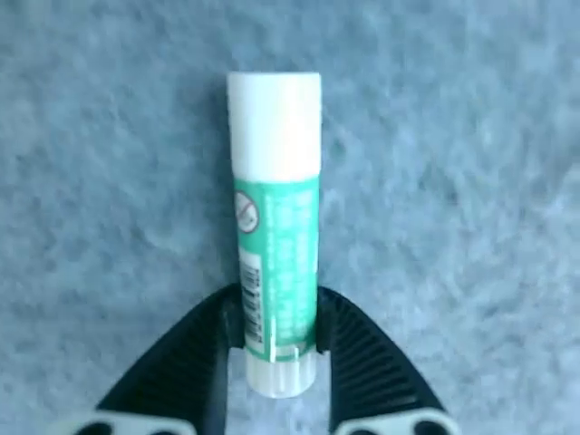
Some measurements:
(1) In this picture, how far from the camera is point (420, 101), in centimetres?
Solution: About 10.3 centimetres.
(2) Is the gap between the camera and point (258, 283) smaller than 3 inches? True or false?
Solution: False.
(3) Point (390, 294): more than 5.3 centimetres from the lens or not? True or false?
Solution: True.
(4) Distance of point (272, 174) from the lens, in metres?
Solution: About 0.090 metres.
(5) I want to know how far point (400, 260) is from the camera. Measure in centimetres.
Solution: About 12.2 centimetres.
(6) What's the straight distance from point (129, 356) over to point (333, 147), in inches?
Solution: About 3.8 inches.
